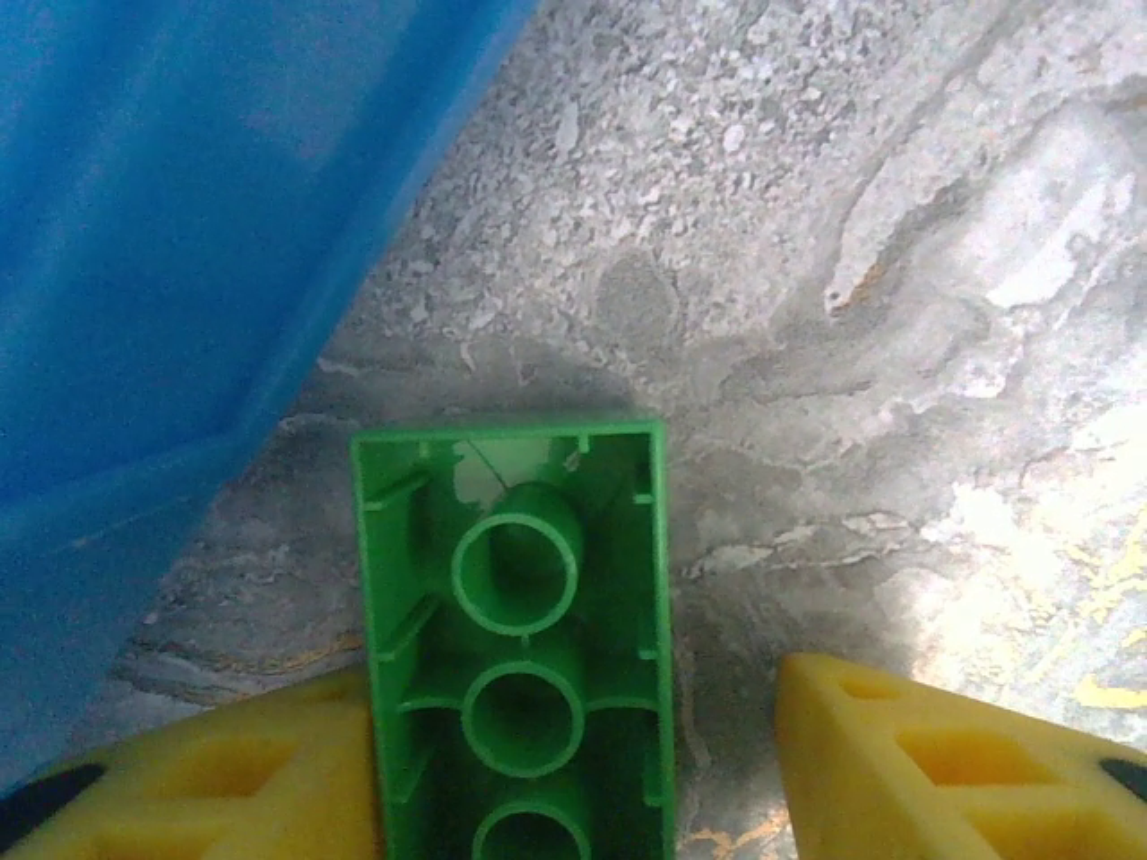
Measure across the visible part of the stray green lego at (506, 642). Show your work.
Actual span ≈ 3.2 cm
Edges: (370, 647), (669, 638)
Apparent span = √((669 − 370)² + (647 − 638)²) = 299 px
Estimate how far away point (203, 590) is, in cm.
9.9
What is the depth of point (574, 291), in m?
0.09
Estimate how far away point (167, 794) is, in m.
0.06
